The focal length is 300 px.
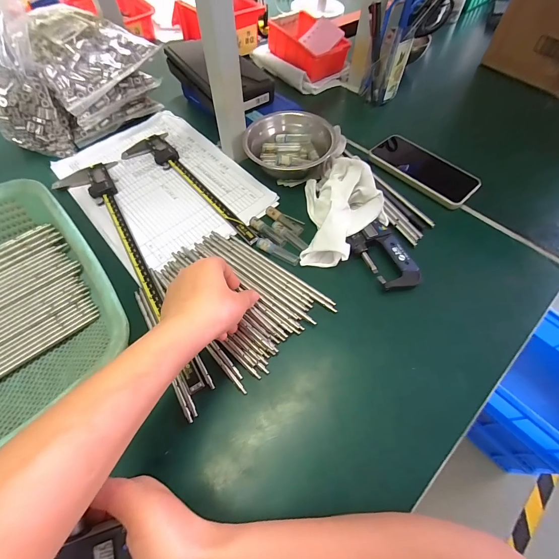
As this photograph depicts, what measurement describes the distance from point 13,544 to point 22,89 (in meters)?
0.532

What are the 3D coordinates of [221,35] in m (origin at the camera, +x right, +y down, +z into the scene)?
(-0.064, -0.267, 0.331)

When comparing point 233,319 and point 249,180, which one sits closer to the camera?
point 233,319

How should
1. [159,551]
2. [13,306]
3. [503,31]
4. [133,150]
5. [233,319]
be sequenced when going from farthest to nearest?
[503,31], [133,150], [13,306], [233,319], [159,551]

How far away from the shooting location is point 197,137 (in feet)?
1.612

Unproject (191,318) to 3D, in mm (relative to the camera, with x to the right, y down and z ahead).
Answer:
(-63, 28, 219)

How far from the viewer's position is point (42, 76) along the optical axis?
421 mm

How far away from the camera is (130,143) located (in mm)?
494

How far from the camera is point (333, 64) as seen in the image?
1.838ft

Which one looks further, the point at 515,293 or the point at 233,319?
the point at 515,293

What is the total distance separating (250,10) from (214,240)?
1.624 ft

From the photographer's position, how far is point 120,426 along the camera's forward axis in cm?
17.0

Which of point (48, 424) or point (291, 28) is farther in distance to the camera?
point (291, 28)

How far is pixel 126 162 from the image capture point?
1.543 ft

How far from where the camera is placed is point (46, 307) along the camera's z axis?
338 mm

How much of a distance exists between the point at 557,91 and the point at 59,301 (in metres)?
0.832

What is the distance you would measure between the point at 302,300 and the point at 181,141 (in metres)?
0.340

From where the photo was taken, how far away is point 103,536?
0.647 ft

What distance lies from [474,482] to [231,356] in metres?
0.897

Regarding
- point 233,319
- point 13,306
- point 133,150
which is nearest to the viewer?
point 233,319

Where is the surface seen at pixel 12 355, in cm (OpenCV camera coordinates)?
(-27.8, 7.9, 31.6)

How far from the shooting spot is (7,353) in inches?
12.49

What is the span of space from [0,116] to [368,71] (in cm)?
56.6
